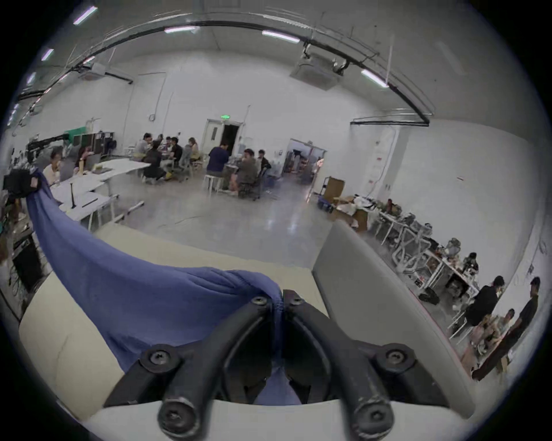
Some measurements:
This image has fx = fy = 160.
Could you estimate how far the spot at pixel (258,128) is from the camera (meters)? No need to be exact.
5.8 m
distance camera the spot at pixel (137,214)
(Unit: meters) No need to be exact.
2.1 m
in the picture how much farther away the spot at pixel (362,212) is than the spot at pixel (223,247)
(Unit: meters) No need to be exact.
2.1 m
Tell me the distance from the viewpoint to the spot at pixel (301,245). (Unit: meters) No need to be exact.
2.8 m
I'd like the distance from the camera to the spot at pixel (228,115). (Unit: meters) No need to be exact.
5.4 m
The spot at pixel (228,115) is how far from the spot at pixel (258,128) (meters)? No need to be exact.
1.3 m
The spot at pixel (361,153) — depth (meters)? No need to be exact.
6.7 m
